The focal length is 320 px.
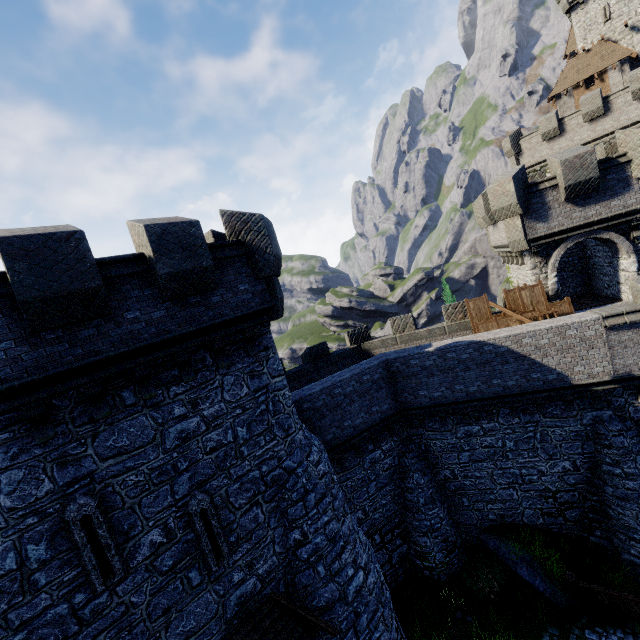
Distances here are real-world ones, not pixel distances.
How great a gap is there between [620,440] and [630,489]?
1852 millimetres

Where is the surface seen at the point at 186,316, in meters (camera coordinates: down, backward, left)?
(-0.09, -8.23, 3.43)

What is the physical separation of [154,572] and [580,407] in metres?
16.0

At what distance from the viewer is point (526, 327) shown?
13.2m

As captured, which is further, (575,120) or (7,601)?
(575,120)

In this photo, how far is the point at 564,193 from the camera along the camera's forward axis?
582 inches

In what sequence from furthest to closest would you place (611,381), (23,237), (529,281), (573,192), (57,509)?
(529,281), (573,192), (611,381), (57,509), (23,237)

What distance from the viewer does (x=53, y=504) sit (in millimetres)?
6590

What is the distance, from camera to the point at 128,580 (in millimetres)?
7254

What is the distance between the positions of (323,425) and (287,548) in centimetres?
453

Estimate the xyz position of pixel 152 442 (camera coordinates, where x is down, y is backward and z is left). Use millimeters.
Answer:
(3009, -7859, 4114)

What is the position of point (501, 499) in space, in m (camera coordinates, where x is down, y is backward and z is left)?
(8.41, -14.99, -8.50)

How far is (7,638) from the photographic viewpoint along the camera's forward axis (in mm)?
5984

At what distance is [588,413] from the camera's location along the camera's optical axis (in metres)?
13.2

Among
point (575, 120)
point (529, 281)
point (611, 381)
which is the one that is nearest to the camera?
point (611, 381)

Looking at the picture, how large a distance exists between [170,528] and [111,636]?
214 cm

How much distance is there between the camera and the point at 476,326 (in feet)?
54.0

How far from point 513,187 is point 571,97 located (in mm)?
32331

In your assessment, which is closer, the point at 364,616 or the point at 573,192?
the point at 364,616

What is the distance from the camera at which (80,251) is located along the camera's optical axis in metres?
6.52

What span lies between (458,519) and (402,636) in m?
5.92

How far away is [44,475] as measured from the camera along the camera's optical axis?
6.55 m
